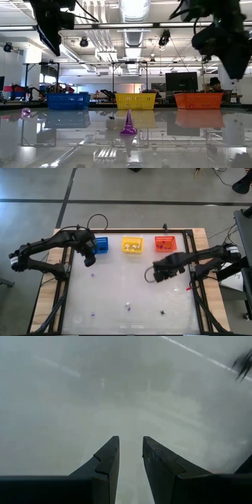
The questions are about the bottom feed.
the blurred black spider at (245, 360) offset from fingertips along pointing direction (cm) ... 7.4
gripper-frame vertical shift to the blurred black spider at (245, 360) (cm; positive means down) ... -5.8
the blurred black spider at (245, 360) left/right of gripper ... right
